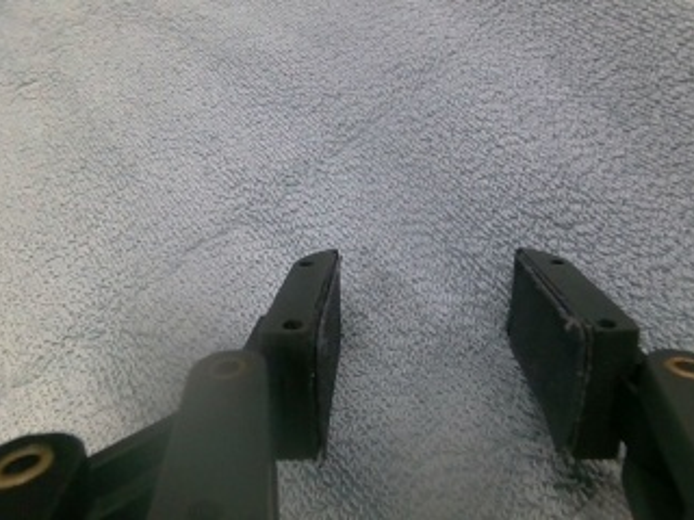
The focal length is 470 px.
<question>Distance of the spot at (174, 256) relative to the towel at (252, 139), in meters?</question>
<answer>0.050</answer>
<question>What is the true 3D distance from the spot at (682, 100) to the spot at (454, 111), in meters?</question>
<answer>0.066</answer>
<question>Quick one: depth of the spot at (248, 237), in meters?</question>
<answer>0.138</answer>
